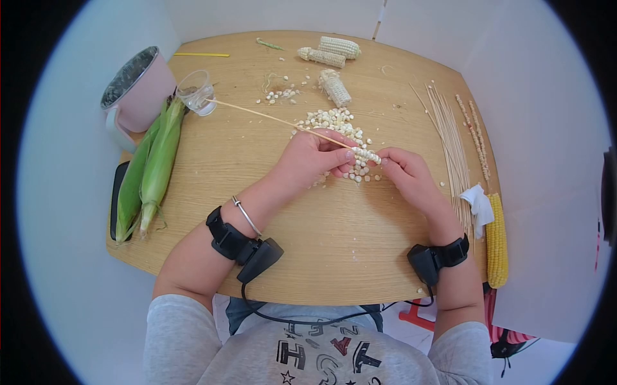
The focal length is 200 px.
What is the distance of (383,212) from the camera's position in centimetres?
30.2

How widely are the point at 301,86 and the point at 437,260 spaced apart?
0.391 meters

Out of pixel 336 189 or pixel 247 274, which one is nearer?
pixel 247 274

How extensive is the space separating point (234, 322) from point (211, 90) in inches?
19.32

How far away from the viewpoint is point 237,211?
0.216 metres

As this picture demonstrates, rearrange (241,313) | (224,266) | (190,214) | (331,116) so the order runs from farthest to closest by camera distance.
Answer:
(241,313), (331,116), (190,214), (224,266)

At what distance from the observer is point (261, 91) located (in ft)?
1.116

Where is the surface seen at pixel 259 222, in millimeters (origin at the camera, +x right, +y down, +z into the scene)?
(-68, 31, 227)

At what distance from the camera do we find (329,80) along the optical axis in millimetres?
319

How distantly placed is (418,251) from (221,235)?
0.882 feet

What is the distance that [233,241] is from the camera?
21.5cm

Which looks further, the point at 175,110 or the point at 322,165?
the point at 175,110

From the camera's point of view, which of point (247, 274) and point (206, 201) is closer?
point (247, 274)

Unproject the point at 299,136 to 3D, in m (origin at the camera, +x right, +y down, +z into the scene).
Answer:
(-0.021, -0.073, 0.229)

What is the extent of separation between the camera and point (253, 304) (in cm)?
36.8

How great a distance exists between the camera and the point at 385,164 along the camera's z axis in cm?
26.3

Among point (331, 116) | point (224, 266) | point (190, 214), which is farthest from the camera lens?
point (331, 116)

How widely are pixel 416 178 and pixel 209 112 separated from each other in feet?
1.234

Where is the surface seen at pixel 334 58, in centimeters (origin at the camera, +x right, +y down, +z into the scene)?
(3.6, -29.5, 34.5)

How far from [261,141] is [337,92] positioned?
0.159 metres

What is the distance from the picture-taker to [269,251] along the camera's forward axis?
0.240 meters

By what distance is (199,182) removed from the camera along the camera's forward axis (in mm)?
290

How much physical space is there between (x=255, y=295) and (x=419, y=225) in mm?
284
